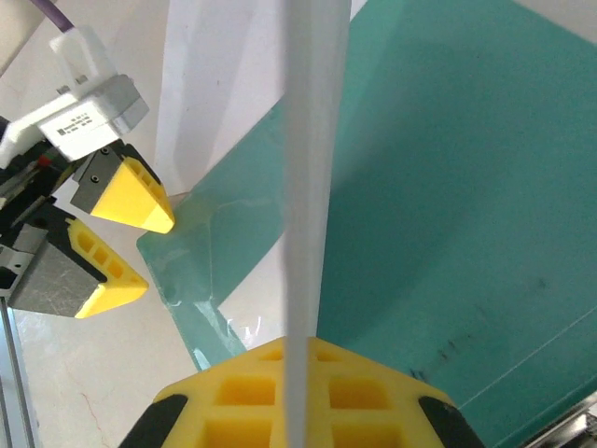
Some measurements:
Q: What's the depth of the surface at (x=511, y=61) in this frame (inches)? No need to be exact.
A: 8 inches
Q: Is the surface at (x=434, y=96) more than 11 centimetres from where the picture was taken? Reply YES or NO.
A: YES
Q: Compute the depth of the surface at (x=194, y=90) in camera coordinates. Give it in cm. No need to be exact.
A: 34 centimetres
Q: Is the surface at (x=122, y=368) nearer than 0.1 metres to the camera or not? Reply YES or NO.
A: NO
